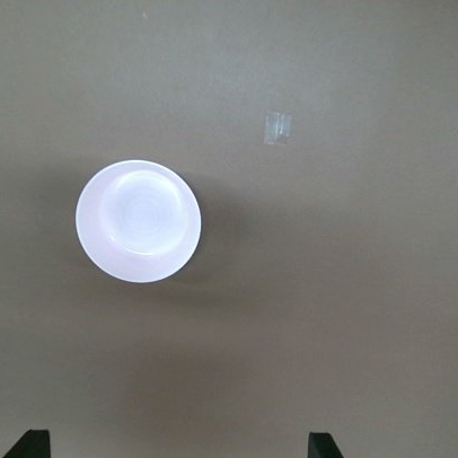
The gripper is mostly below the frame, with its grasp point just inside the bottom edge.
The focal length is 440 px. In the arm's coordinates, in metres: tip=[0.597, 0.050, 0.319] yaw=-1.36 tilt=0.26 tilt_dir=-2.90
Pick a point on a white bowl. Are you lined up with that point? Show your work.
White bowl: at (139, 211)
Going straight down, the gripper lands at: (195, 238)
Gap right in the picture: about -0.058 m
Gap up in the picture: about 0.024 m
Picture right, in the arm's axes = (cos(yaw), sin(yaw)) = (cos(-1.36), sin(-1.36)) = (0.209, -0.978)
Picture up, in the arm's axes = (-sin(yaw), cos(yaw)) = (0.978, 0.209)
Move = gap right * picture right + gap up * picture up = -0.058 * (0.209, -0.978) + 0.024 * (0.978, 0.209) = (0.011, 0.062) m
Target = tip + move = (0.597, 0.050) + (0.011, 0.062) = (0.608, 0.112) m
Length of the move = sqrt(0.011^2 + 0.062^2) = 0.063 m
Lined up (within 0.02 m)? 0.063 >= 0.02, so no
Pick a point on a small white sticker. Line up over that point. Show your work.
Small white sticker: at (276, 121)
Going straight down, the gripper lands at: (195, 238)
Gap right in the picture: about 0.085 m
Gap up in the picture: about 0.111 m
Picture right, in the arm's axes = (cos(yaw), sin(yaw)) = (cos(-1.36), sin(-1.36)) = (0.209, -0.978)
Picture up, in the arm's axes = (-sin(yaw), cos(yaw)) = (0.978, 0.209)
Move = gap right * picture right + gap up * picture up = 0.085 * (0.209, -0.978) + 0.111 * (0.978, 0.209) = (0.126, -0.060) m
Target = tip + move = (0.597, 0.050) + (0.126, -0.060) = (0.723, -0.010) m
Length of the move = sqrt(0.126^2 + (-0.060)^2) = 0.140 m
Lined up already (within 0.02 m)? 0.140 >= 0.02, so no
